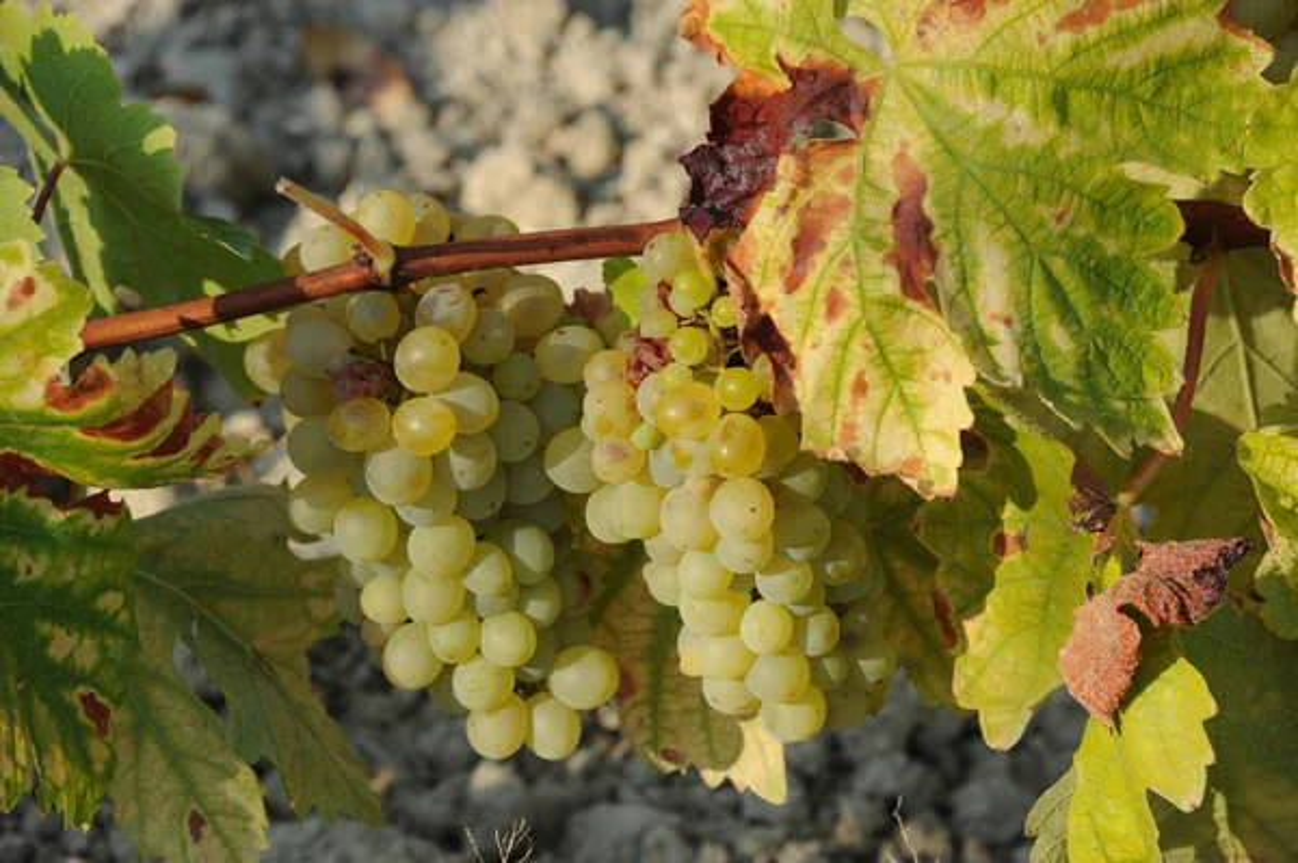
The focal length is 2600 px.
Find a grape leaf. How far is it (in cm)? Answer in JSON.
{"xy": [258, 634], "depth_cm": 75.3}
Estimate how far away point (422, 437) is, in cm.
62.3
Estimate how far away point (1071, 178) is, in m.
0.596
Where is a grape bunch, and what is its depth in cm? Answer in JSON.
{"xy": [448, 476], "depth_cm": 64.3}
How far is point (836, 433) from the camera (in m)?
0.593
